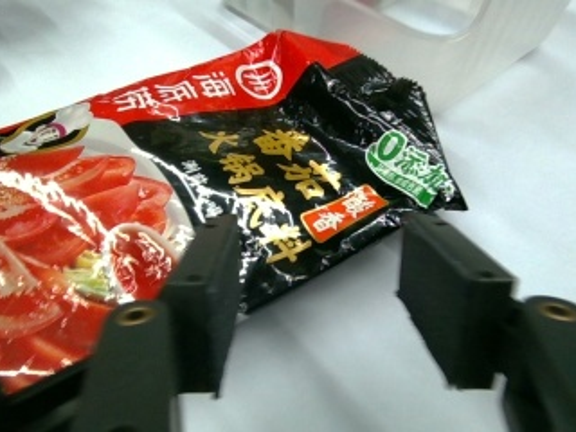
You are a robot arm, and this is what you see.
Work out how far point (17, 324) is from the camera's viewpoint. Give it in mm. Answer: approx. 119 mm
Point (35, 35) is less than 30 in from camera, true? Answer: yes
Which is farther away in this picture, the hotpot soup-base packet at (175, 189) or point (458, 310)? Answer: the hotpot soup-base packet at (175, 189)
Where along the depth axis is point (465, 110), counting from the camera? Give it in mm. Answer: approx. 222 mm
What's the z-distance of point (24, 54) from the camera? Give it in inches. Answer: approx. 11.1 in
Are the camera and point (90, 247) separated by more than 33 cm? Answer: no
